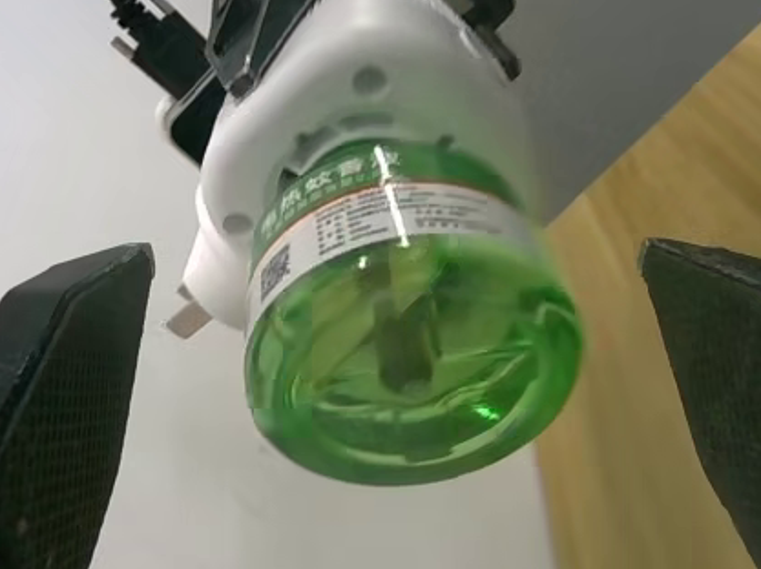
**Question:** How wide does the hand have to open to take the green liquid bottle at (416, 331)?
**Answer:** 4.4 centimeters, roughly.

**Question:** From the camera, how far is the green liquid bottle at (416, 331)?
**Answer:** Somewhere near 9.6 centimeters.

